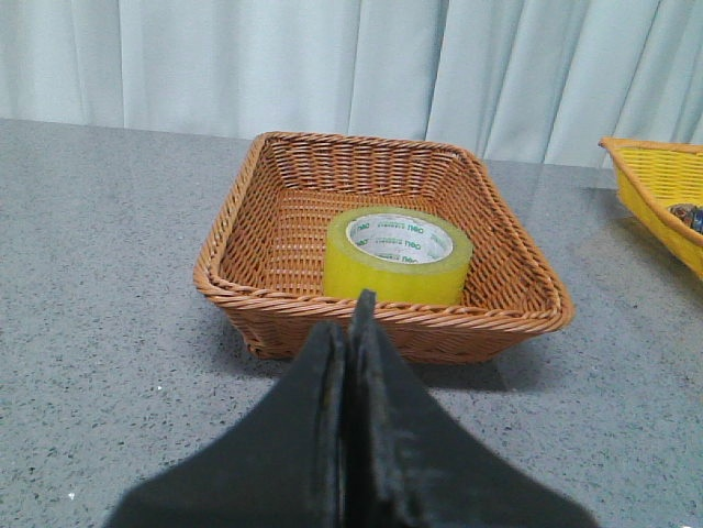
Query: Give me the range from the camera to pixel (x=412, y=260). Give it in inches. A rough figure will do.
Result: About 18 inches.
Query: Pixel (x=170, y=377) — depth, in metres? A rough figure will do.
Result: About 0.34 metres.
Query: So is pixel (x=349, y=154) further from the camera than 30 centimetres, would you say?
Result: Yes.
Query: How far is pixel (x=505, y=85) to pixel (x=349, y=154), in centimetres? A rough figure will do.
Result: About 30 centimetres.
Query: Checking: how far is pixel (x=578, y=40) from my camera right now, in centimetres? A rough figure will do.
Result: About 76 centimetres.
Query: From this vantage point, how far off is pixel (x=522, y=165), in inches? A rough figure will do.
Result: About 32 inches.
